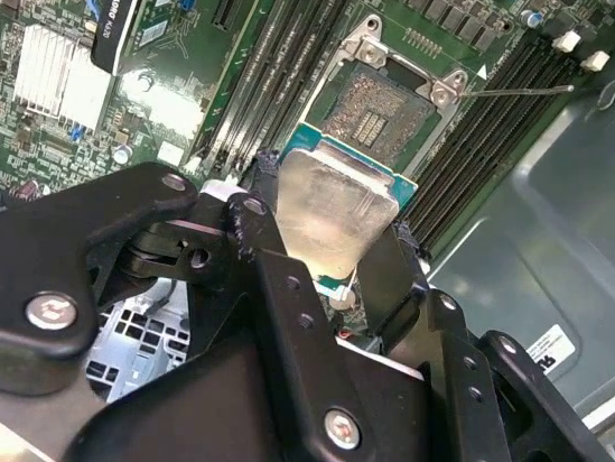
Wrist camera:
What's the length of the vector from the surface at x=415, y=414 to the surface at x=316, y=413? 2.8 cm
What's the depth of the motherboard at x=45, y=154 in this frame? 25.9 cm
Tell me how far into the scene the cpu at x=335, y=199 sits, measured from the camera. 14.3 cm
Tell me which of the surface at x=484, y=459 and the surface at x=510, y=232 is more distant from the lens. the surface at x=510, y=232
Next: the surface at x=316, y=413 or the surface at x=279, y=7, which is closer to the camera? the surface at x=316, y=413
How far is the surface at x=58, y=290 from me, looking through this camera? 6.3 cm
